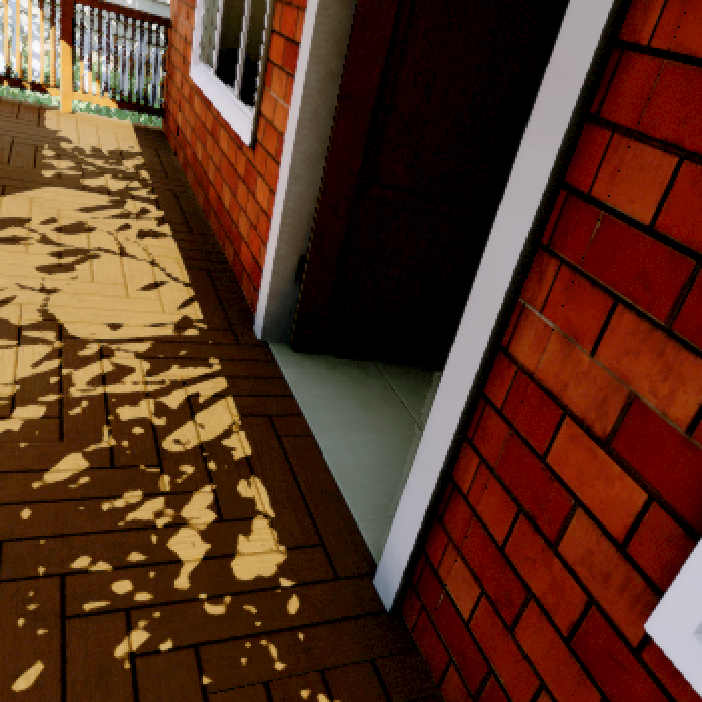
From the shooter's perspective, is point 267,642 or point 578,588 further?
point 267,642

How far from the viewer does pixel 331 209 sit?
9.26ft

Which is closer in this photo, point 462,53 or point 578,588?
point 578,588

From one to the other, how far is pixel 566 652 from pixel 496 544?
0.29m

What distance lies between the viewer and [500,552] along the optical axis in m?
1.39

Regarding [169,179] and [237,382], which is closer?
[237,382]

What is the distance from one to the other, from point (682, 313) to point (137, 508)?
1.62m

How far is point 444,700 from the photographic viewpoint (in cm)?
157

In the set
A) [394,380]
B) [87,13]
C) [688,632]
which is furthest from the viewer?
[87,13]

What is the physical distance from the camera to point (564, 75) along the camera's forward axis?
1220 millimetres

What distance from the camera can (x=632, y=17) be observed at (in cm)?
112

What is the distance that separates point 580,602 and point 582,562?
0.26ft

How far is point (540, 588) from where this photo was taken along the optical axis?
49.5 inches

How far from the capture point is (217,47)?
173 inches

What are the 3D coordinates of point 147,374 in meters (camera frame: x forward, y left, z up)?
(2.65, 0.79, -0.11)

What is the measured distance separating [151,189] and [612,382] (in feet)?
14.0

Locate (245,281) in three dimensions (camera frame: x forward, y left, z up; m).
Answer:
(3.52, 0.54, 0.35)

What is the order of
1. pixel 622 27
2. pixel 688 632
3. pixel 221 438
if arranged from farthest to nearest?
pixel 221 438, pixel 622 27, pixel 688 632

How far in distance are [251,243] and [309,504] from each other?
1700 mm

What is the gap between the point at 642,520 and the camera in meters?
1.03

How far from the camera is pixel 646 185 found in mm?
1068

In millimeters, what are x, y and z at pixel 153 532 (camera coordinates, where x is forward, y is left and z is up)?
(1900, 564, -537)

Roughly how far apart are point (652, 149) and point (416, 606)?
1285 millimetres
